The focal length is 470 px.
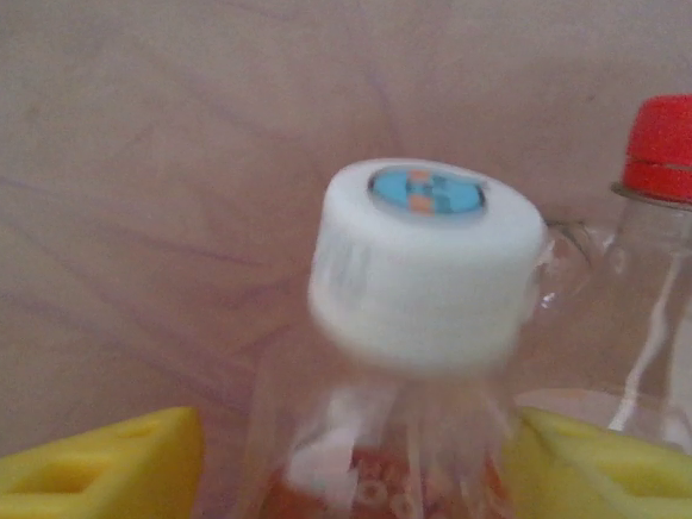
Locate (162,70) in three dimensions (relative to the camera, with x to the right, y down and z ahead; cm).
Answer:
(-3.7, -3.8, 9.4)

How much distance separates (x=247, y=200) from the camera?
125 millimetres

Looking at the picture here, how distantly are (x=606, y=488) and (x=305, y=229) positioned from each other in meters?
0.101

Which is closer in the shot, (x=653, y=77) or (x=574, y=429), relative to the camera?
(x=574, y=429)

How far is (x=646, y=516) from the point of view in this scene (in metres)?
0.056

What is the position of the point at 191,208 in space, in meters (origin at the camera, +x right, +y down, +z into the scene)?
(-0.038, -0.012, 0.115)

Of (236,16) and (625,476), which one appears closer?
(625,476)

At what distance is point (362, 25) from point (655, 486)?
10.8 centimetres

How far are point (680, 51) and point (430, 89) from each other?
62mm

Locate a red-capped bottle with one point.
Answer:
(679,145)

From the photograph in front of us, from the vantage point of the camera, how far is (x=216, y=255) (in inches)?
5.05

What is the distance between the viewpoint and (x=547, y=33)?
117mm

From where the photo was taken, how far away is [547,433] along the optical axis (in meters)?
0.078

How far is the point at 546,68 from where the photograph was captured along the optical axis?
0.125m

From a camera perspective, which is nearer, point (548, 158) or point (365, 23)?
point (365, 23)

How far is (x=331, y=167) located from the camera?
13.3cm

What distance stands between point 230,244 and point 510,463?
87 millimetres

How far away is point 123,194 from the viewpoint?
103 millimetres
